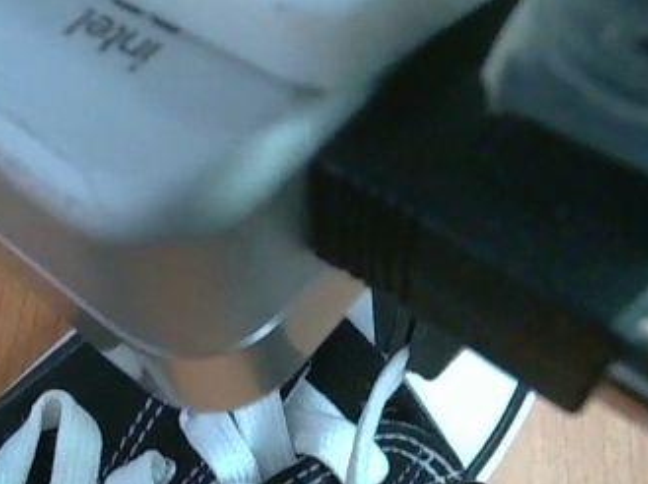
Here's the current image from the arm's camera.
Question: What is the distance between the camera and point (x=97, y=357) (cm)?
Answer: About 17.4 cm.

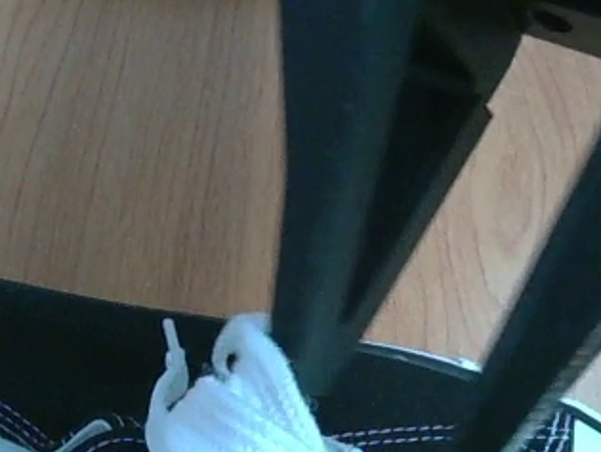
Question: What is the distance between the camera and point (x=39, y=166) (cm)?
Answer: About 25.4 cm.

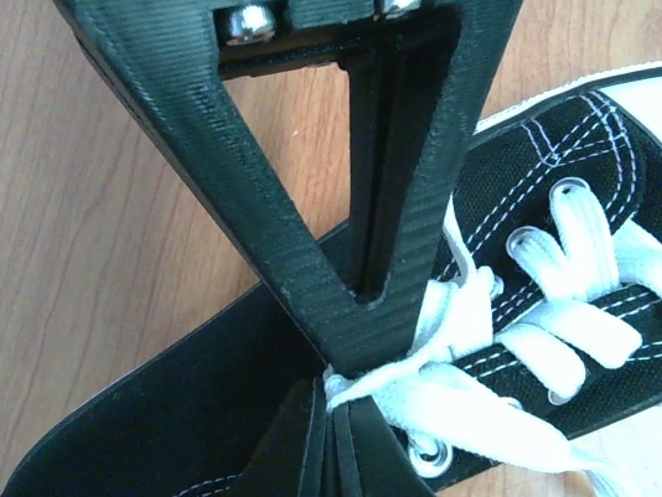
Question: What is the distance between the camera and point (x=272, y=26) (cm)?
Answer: About 5.8 cm.

